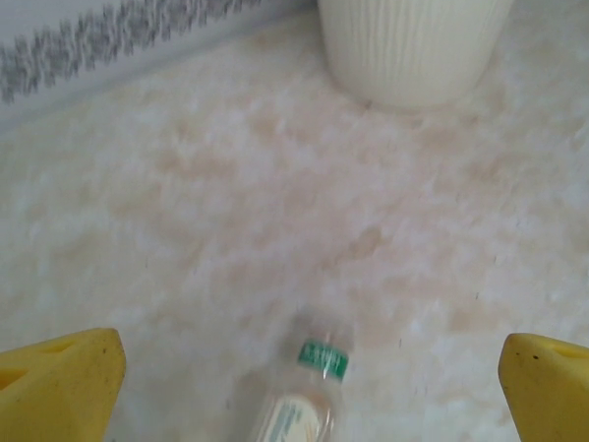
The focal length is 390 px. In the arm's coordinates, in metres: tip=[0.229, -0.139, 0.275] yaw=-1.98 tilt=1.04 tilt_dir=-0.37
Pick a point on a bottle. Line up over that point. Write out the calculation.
Bottle: pixel (302, 405)
Where the gripper would land: (333, 426)
Offset right in the picture ≈ -0.021 m
Offset up in the picture ≈ 0.014 m
Picture right, in the arm's axes = (cos(yaw), sin(yaw)) = (cos(-1.98), sin(-1.98)) = (-0.398, -0.917)
Picture up, in the arm's axes = (-sin(yaw), cos(yaw)) = (0.917, -0.398)
Move = offset right × picture right + offset up × picture up = -0.021 × (-0.398, -0.917) + 0.014 × (0.917, -0.398) = (0.021, 0.014) m
New position = tip + move = (0.229, -0.139) + (0.021, 0.014) = (0.250, -0.125) m
Distance to move = √(0.021² + 0.014²) = 0.025 m
Lined up to begin with (within 0.02 m)? 0.025 ≥ 0.02, so no
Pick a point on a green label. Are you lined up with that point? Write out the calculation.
Green label: pixel (318, 355)
Where the gripper would land: (333, 426)
Offset right in the picture ≈ -0.011 m
Offset up in the picture ≈ 0.050 m
Picture right, in the arm's axes = (cos(yaw), sin(yaw)) = (cos(-1.98), sin(-1.98)) = (-0.398, -0.917)
Picture up, in the arm's axes = (-sin(yaw), cos(yaw)) = (0.917, -0.398)
Move = offset right × picture right + offset up × picture up = -0.011 × (-0.398, -0.917) + 0.050 × (0.917, -0.398) = (0.050, -0.010) m
New position = tip + move = (0.229, -0.139) + (0.050, -0.010) = (0.279, -0.149) m
Distance to move = √(0.050² + (-0.010)²) = 0.051 m
Lined up (within 0.02 m)? 0.051 ≥ 0.02, so no
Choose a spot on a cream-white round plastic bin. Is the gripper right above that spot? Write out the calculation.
Cream-white round plastic bin: pixel (411, 33)
Where the gripper would land: (333, 426)
Offset right in the picture ≈ 0.092 m
Offset up in the picture ≈ 0.344 m
Picture right, in the arm's axes = (cos(yaw), sin(yaw)) = (cos(-1.98), sin(-1.98)) = (-0.398, -0.917)
Picture up, in the arm's axes = (-sin(yaw), cos(yaw)) = (0.917, -0.398)
Move = offset right × picture right + offset up × picture up = 0.092 × (-0.398, -0.917) + 0.344 × (0.917, -0.398) = (0.279, -0.221) m
New position = tip + move = (0.229, -0.139) + (0.279, -0.221) = (0.508, -0.360) m
Distance to move = √(0.279² + (-0.221)²) = 0.356 m
Lined up (within 0.02 m)? 0.356 ≥ 0.02, so no
